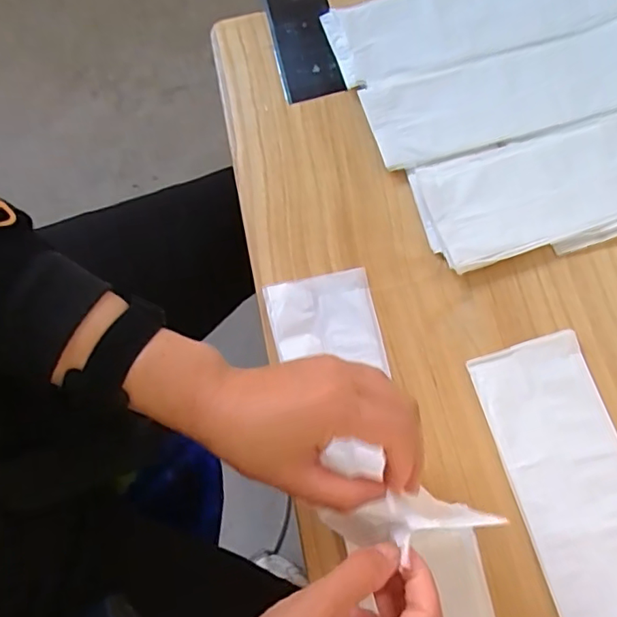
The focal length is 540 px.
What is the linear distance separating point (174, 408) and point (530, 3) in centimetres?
48.3

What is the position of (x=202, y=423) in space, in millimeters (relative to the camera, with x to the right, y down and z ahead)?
(-55, 59, 284)

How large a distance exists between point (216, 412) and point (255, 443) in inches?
1.02

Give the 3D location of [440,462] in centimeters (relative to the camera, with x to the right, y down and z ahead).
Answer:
(9.4, 10.9, 38.8)

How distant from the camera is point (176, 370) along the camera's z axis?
11.31 inches

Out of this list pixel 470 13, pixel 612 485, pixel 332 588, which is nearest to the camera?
pixel 332 588

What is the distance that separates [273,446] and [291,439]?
0.40 inches

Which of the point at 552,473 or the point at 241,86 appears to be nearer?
the point at 552,473

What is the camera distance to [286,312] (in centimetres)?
41.5

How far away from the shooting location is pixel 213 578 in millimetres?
431

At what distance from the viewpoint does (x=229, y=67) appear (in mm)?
501

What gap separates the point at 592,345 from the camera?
0.402 m

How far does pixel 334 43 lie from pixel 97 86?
83.2 centimetres

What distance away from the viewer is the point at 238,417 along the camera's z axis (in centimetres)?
27.9

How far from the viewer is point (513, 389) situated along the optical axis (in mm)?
394

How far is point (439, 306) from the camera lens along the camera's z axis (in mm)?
415

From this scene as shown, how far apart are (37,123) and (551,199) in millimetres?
1111

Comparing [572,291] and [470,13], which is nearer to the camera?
[572,291]

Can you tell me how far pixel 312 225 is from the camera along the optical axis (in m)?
0.439

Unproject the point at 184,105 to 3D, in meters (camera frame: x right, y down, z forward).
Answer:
(-0.255, -0.418, 1.086)

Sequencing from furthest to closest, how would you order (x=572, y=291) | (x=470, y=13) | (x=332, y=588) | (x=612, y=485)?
(x=470, y=13) > (x=572, y=291) > (x=612, y=485) > (x=332, y=588)

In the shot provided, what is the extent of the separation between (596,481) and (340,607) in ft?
0.709

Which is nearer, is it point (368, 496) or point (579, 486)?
point (368, 496)
